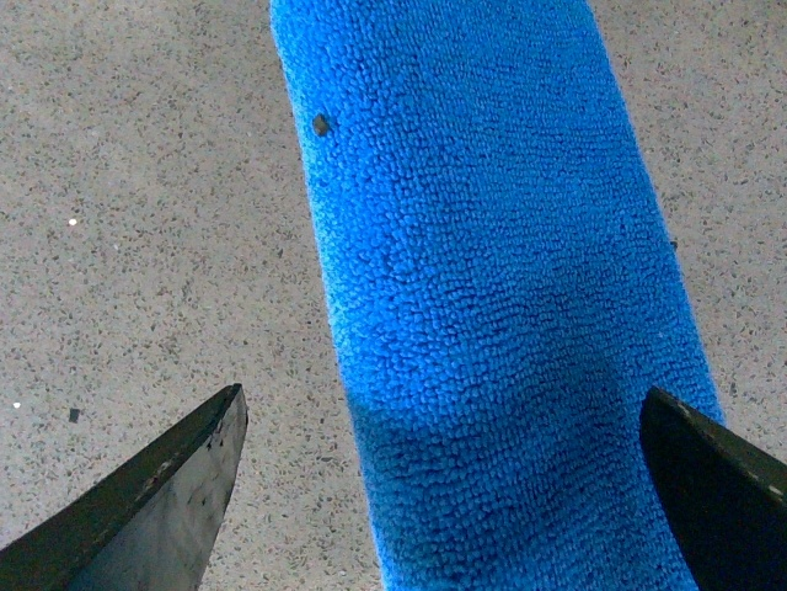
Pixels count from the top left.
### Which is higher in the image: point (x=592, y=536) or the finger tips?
the finger tips

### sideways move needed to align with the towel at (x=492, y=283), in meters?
right: 0.011

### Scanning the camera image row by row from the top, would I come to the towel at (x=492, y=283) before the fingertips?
yes

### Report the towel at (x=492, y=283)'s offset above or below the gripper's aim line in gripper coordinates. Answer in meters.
up: 0.023

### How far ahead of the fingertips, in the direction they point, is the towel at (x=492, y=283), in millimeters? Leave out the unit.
10

